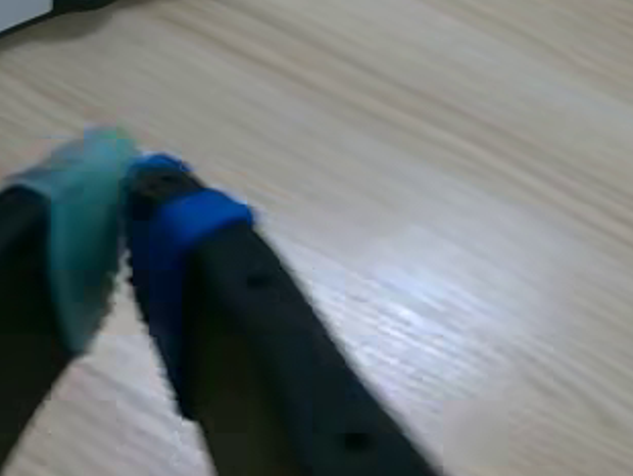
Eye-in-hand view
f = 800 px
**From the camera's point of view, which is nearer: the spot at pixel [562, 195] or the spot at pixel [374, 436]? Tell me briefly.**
The nearer one is the spot at pixel [374, 436].

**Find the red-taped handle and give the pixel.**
I don't see the red-taped handle anywhere in the frame.

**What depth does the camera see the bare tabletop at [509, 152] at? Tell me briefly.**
Approximately 15.3 inches.

